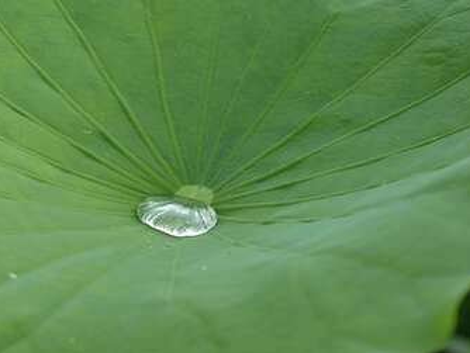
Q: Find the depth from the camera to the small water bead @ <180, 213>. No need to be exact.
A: 0.80 m.
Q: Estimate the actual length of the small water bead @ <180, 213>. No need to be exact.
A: 0.04 m.
